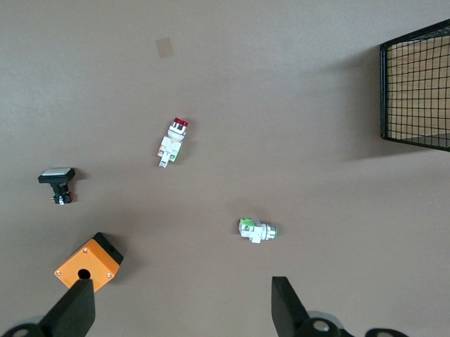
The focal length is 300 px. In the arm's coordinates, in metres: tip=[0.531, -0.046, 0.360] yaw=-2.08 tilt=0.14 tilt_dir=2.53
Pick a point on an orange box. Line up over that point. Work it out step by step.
Orange box: at (96, 262)
Where the gripper would land: (200, 159)
Gap right in the image ≈ -0.175 m
Gap up in the image ≈ -0.157 m
Image right, in the arm's axes = (cos(yaw), sin(yaw)) = (cos(-2.08), sin(-2.08)) = (-0.487, -0.873)
Image up, in the arm's axes = (-sin(yaw), cos(yaw)) = (0.873, -0.487)
Move = gap right × image right + gap up × image up = -0.175 × (-0.487, -0.873) + (-0.157) × (0.873, -0.487) = (-0.052, 0.229) m
Goal = tip + move = (0.531, -0.046) + (-0.052, 0.229) = (0.479, 0.183) m
Distance to move = √((-0.052)² + 0.229²) = 0.235 m
Lined up before moving (within 0.02 m)? 0.235 ≥ 0.02, so no
